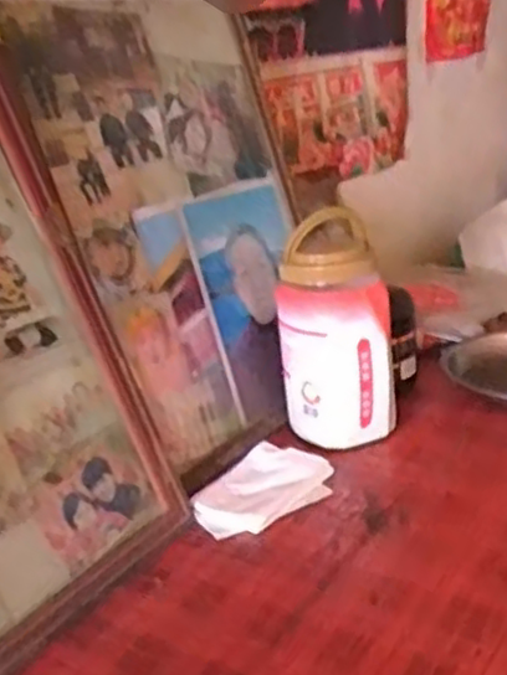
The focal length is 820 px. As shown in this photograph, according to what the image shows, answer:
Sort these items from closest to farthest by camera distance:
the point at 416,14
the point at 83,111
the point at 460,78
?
the point at 83,111 → the point at 416,14 → the point at 460,78

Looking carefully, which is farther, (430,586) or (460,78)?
(460,78)

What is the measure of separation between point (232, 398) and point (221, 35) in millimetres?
462

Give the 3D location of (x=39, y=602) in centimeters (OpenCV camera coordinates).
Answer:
(-17.9, 22.2, 68.6)

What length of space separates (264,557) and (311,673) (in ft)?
0.49

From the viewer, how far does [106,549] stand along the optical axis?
2.467ft

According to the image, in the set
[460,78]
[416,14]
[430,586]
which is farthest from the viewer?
[460,78]

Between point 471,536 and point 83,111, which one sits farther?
point 83,111

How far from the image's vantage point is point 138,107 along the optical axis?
37.27 inches

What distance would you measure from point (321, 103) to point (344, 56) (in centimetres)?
11.7

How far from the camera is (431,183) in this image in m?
1.74

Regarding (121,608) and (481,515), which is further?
(481,515)

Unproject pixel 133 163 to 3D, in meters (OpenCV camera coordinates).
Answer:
(-0.131, -0.191, 0.920)

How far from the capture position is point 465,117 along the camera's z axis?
1.82 m

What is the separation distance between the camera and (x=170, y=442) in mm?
885

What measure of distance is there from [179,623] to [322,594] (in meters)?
0.13

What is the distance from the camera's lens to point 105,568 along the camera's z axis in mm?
737

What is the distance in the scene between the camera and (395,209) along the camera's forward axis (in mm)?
1660

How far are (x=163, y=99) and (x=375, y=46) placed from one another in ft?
2.07

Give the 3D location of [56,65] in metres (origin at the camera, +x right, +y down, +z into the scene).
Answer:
(-0.200, -0.278, 0.863)

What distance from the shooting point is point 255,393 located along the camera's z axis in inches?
39.80

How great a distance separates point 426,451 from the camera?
94.6 cm

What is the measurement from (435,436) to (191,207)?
15.75 inches
